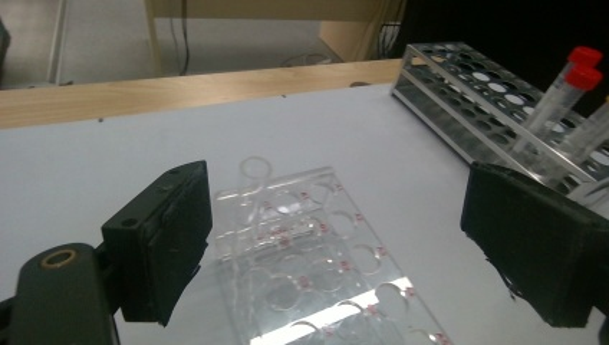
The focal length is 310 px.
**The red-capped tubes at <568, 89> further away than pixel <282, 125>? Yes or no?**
no

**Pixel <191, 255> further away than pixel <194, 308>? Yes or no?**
no

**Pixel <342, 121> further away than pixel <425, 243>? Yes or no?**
yes

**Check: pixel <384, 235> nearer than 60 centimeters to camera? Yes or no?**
yes

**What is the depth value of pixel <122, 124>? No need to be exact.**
30 centimeters

